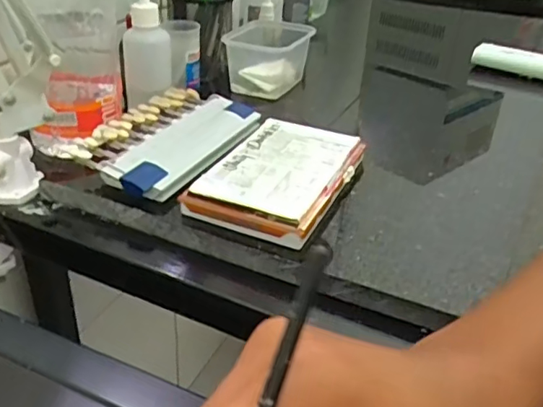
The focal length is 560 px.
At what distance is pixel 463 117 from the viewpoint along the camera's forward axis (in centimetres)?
136.7

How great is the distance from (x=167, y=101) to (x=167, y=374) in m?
0.40

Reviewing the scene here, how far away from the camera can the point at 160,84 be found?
22.51 inches

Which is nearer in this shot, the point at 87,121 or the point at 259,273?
the point at 259,273

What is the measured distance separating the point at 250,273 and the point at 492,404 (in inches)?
7.78

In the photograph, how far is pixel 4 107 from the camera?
0.41 metres

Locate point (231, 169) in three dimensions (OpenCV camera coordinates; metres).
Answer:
(-0.030, -0.025, 0.422)

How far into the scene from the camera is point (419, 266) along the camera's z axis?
370 mm

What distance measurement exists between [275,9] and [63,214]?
511 millimetres

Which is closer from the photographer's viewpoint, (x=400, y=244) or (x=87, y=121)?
(x=400, y=244)

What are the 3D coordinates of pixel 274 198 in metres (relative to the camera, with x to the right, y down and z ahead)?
(0.002, -0.003, 0.388)

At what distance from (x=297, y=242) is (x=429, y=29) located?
116.2 centimetres

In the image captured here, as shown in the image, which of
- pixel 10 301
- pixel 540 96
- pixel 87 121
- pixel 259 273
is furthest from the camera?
pixel 540 96

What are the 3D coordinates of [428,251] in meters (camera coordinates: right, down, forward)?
(0.107, 0.033, 0.388)

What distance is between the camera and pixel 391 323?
1.166 ft

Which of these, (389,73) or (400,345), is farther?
(389,73)

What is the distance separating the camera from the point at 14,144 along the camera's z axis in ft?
1.42

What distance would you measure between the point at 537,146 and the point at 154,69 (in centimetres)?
38.4

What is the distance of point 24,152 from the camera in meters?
0.44

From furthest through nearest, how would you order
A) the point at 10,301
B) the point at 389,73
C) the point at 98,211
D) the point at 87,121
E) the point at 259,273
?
the point at 389,73 > the point at 10,301 > the point at 87,121 > the point at 98,211 > the point at 259,273

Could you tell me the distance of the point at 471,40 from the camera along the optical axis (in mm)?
1200

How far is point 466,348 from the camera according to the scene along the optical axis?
239 millimetres

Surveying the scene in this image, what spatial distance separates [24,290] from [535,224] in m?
0.54
